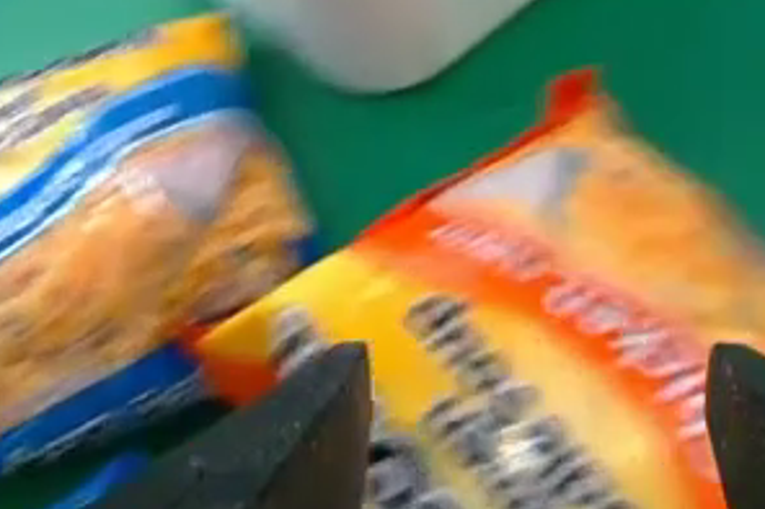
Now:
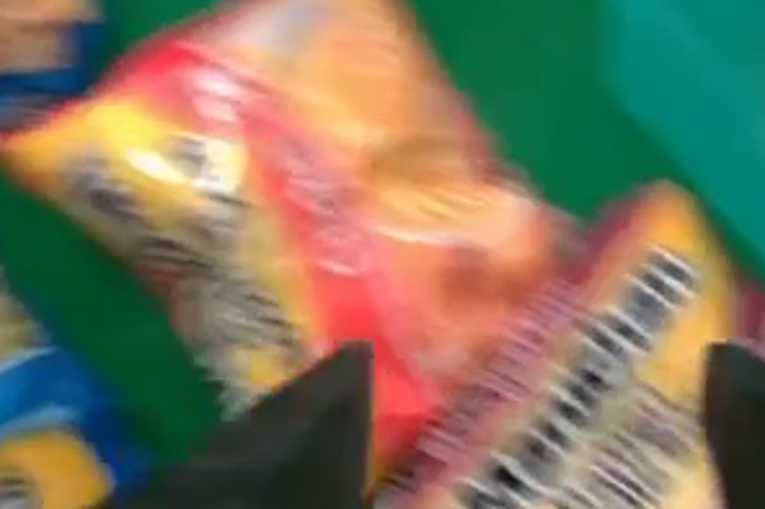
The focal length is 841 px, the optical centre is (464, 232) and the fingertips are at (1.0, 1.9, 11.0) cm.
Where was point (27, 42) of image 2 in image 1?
[241, 269]
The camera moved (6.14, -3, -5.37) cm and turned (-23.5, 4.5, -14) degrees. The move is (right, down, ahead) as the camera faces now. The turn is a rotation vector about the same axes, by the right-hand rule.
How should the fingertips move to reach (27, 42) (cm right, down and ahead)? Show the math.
Same point in image 1: (241, 269)
Lens distortion: small
With the camera's turn undone = (241, 269) rotated by (23.5, -4.5, 14) degrees = (189, -164)
Disparity in y = -164 - 42 = -206 px
Pixels from centre = -164 - 232 = -396 px
Depth = (focal length * move down - pixels from centre * move ahead) / disparity = (841 * (-3) - (-396) * (-5.37)) / (-206) = (-2523 - 2126.52) / (-206) = -4649.52 / (-206) = 22.6 cm
Right of the camera ≈ -11.9 cm
Down from the camera ≈ -5.2 cm
Offset = (right, down, depth) - fingertips = (-11.9, -5.2, 22.6) - (1.0, 1.9, 11.0) = (-12.9, -7.1, 11.6) cm
Between the fingers? no
